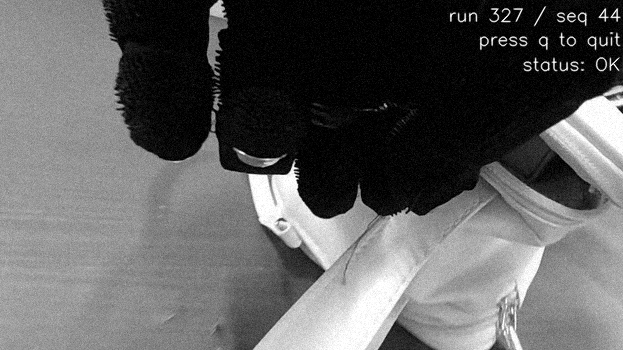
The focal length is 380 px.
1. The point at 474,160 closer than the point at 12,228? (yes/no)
Yes
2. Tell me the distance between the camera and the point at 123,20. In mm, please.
106
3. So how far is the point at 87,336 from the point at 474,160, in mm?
127
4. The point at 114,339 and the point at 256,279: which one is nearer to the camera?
point at 114,339
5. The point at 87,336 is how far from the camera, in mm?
128
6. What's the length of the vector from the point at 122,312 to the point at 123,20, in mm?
93
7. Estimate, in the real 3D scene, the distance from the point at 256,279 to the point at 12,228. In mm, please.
90
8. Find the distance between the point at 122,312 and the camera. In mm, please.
138
